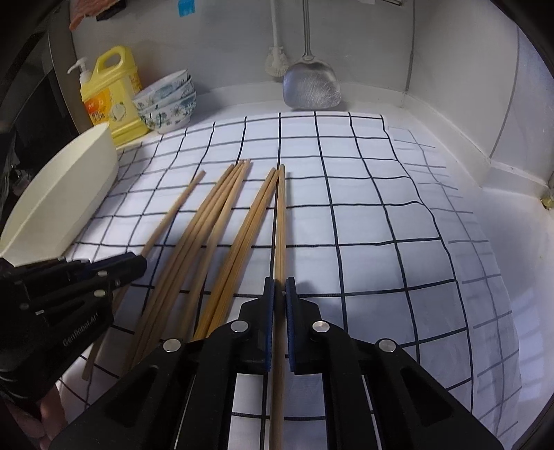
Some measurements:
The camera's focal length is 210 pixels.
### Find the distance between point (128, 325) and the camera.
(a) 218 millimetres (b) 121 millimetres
(b)

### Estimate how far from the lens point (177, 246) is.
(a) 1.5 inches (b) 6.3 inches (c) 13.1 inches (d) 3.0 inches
(b)

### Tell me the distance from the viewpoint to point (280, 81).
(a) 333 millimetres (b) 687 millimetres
(a)

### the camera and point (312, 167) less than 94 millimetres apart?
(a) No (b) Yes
(a)

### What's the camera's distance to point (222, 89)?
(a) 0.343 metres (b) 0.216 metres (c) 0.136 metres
(a)

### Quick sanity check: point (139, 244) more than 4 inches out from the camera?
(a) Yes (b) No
(a)

